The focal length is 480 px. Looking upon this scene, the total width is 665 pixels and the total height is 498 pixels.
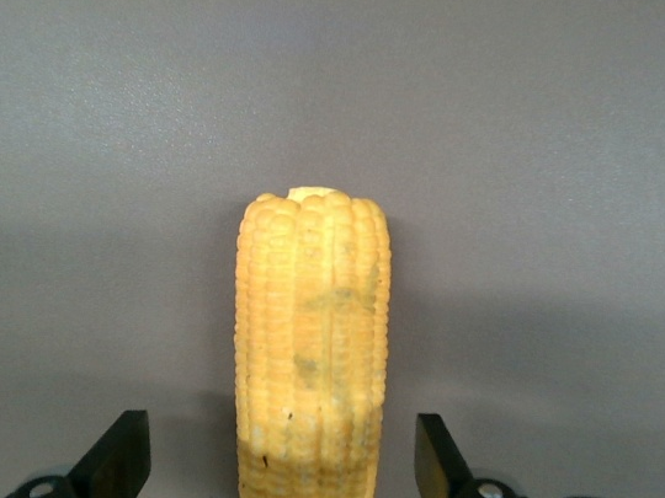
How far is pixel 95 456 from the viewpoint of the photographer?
119 millimetres

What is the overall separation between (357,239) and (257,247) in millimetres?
29

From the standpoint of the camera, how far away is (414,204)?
0.600 feet

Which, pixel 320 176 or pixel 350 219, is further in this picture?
pixel 320 176

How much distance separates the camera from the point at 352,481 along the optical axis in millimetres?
145

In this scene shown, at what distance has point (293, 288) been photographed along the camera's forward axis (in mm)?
136

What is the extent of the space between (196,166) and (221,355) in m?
0.074

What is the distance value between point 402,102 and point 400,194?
3.5 centimetres

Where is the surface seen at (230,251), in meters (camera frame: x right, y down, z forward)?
(-0.039, 0.001, 0.183)

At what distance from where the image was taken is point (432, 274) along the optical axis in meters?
0.185

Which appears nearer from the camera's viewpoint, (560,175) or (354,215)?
(354,215)

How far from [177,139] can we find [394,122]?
8.3 cm

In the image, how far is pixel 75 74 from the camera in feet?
0.585

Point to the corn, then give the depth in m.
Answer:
[313, 351], 0.138 m

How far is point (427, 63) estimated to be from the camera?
0.180 metres

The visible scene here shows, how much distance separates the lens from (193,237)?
7.20 inches

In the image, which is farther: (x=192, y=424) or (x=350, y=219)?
(x=192, y=424)

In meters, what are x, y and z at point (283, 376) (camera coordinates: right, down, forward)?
(-0.014, 0.038, 0.139)
